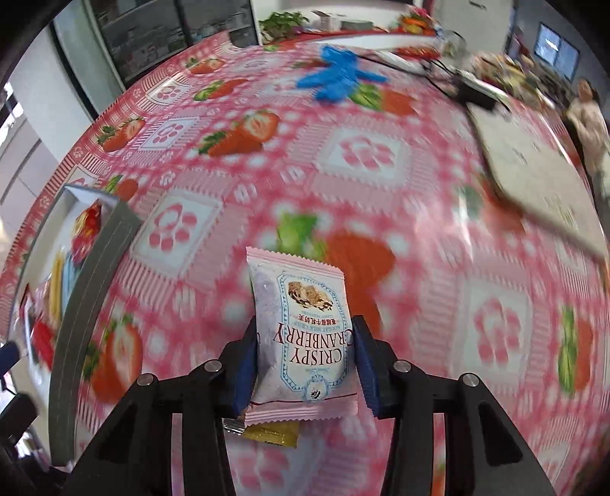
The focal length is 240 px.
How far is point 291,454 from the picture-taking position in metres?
0.098

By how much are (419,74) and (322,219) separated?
35.0 centimetres

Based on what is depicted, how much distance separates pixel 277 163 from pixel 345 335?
14.9 centimetres

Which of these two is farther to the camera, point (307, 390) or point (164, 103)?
point (164, 103)

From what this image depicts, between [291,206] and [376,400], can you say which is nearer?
[376,400]

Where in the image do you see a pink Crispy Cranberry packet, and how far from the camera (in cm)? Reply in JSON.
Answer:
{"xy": [305, 336], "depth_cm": 9.0}

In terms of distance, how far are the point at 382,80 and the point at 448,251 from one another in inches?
11.01

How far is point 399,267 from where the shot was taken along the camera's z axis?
0.139 metres

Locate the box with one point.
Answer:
[95, 267]

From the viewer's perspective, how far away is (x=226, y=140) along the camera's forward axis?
0.207 m

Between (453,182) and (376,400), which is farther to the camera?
(453,182)

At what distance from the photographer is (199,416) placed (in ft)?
0.167

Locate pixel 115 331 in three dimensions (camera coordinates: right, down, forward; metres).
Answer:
(-0.150, 0.055, 0.132)

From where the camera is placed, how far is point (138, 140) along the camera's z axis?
0.242 m

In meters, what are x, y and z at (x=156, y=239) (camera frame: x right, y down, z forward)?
(-0.122, -0.017, 0.162)

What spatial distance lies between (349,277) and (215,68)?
1.681 ft

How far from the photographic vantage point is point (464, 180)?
0.167m

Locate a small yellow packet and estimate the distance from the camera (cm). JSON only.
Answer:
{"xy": [273, 433], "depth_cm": 9.8}

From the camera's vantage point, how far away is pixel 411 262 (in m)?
0.140

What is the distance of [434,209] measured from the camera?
15.5 cm
